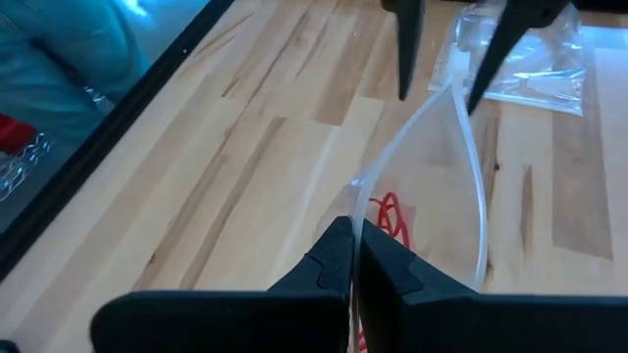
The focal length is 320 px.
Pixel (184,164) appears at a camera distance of 37.5 cm.
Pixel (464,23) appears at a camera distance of 45.3 cm.
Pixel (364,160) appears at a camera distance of 34.6 cm.
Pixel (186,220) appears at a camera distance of 33.4 cm.
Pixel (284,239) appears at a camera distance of 30.8 cm.
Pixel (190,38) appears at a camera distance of 49.9 cm.
